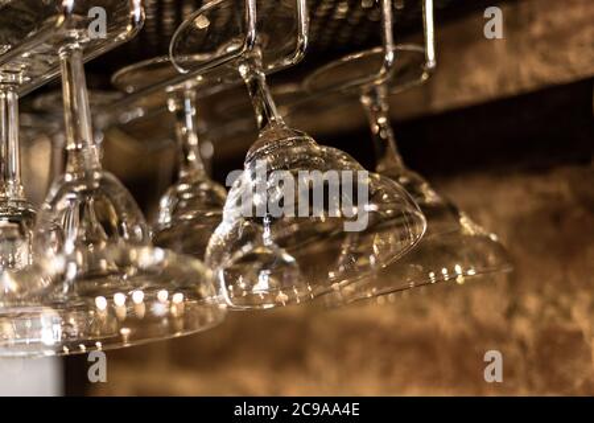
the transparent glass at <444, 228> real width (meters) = 0.116
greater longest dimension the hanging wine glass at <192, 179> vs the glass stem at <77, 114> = hanging wine glass
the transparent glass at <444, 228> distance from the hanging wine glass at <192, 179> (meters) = 0.182
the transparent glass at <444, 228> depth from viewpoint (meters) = 1.185
